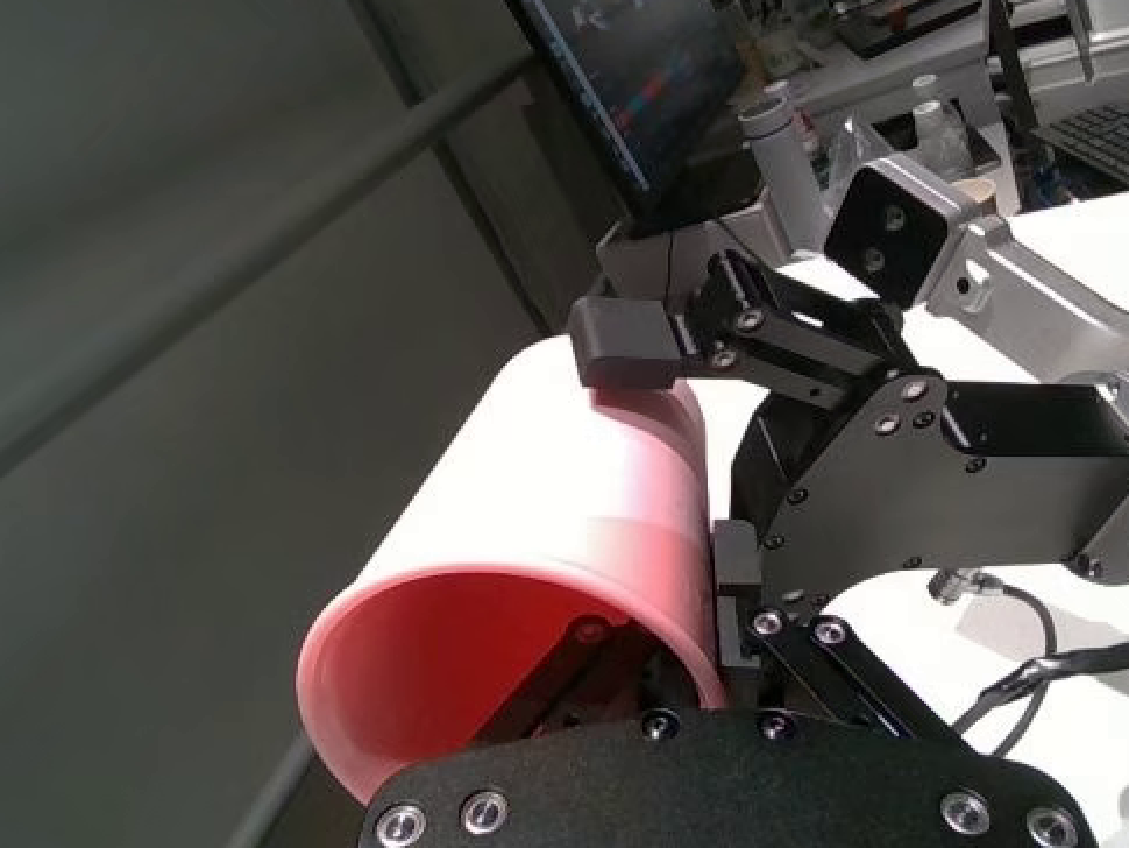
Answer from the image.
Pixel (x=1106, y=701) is 0.0 centimetres above the table.
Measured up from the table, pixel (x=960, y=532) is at 17.6 centimetres.
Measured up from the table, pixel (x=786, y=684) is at 22.9 centimetres.
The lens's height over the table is 33.8 centimetres.
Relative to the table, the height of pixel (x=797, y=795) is 24.7 centimetres.
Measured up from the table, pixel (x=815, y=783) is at 24.6 centimetres.
